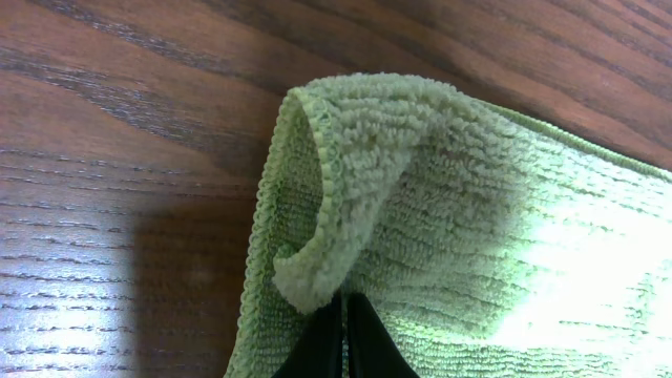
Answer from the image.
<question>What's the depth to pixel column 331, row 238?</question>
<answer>8.1 centimetres</answer>
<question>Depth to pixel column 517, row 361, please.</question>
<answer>12.2 centimetres</answer>
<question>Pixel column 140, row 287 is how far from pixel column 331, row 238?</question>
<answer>4.8 centimetres</answer>
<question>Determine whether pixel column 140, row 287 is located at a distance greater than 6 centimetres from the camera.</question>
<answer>Yep</answer>
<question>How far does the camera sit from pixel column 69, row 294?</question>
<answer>7.7 centimetres</answer>
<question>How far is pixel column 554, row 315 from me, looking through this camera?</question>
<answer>12.6 centimetres</answer>
